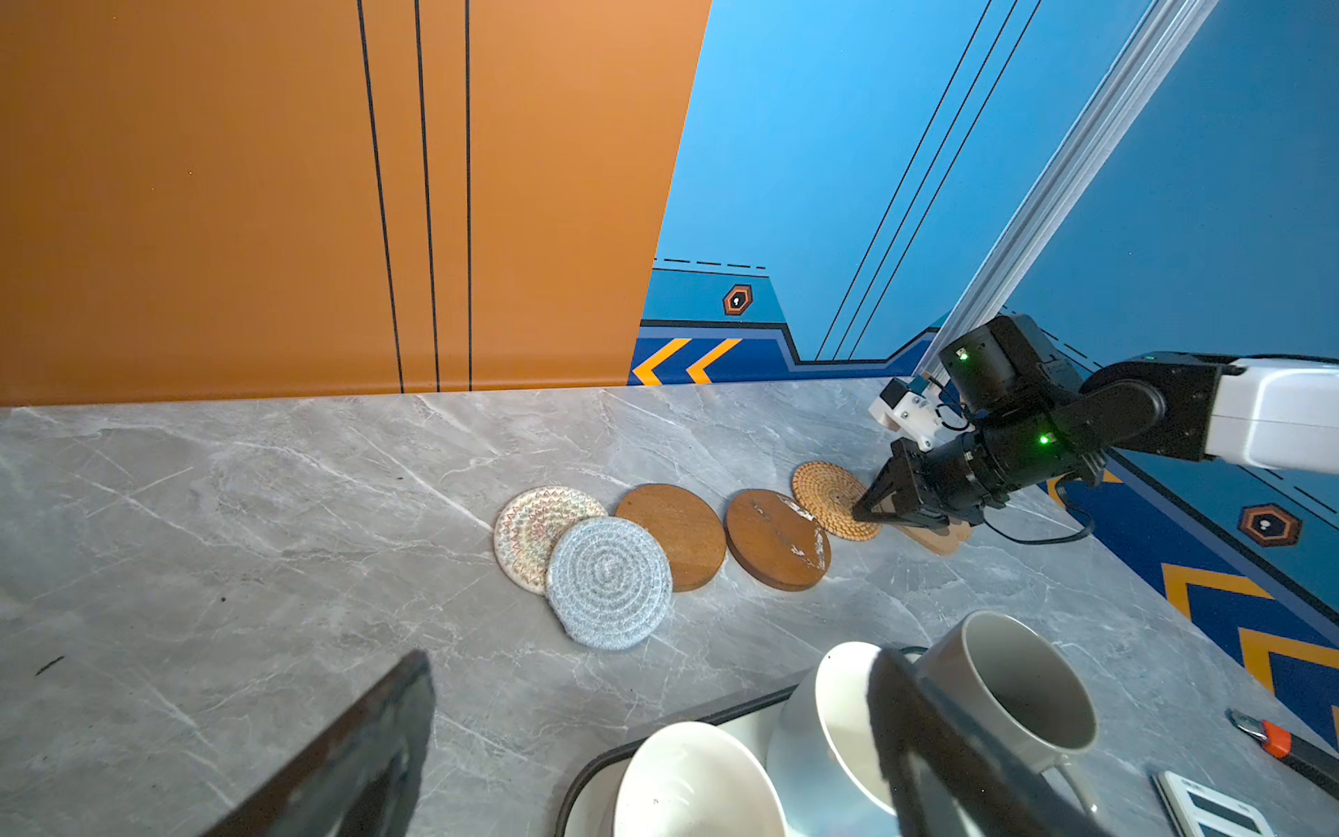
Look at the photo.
Can I get the width of the grey-blue woven coaster at 611,585?
(a) 21 cm
(b) 10 cm
(c) 7 cm
(d) 15 cm
-> b
Where along the depth axis is the wooden disc at 774,533, counting from the camera?
(a) 47 cm
(b) 85 cm
-> a
Determine the distance from the cream woven round at 546,510 to the wooden disc at 774,533.
(a) 23 cm
(b) 42 cm
(c) 12 cm
-> a
